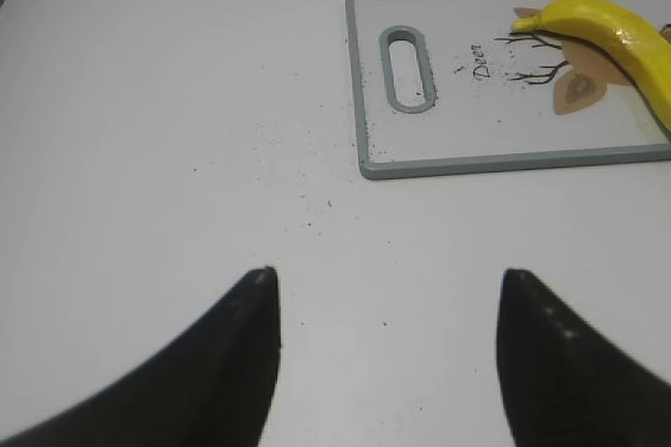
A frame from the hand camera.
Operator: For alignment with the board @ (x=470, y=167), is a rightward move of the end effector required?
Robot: Yes
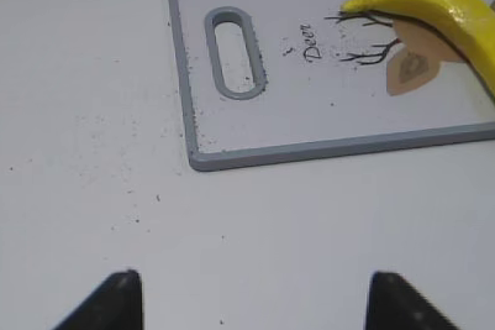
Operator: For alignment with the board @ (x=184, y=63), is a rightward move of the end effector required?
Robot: No
